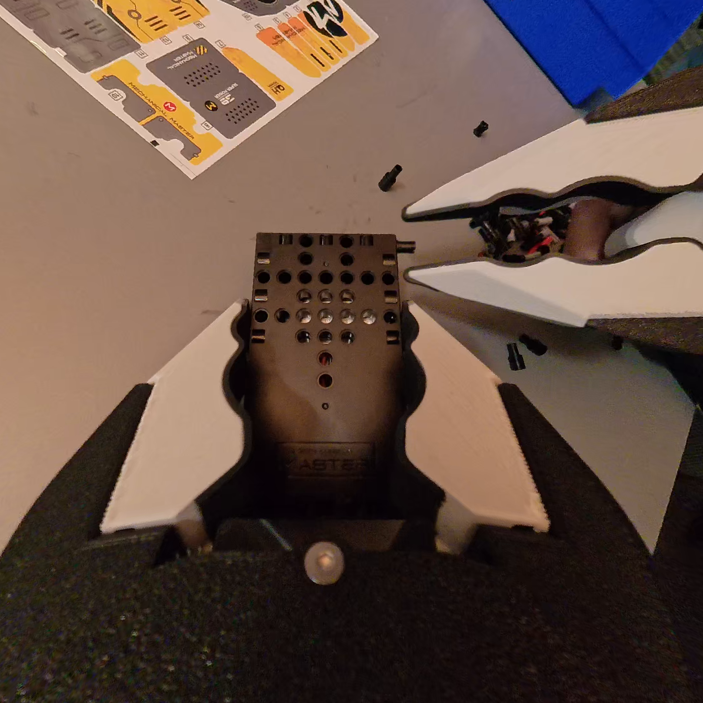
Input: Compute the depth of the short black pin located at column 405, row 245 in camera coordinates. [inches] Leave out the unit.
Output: 5.6
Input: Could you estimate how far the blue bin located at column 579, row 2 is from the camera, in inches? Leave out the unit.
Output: 11.6
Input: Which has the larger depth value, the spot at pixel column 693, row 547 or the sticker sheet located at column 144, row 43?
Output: spot at pixel column 693, row 547
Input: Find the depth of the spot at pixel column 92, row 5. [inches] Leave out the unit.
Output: 6.0
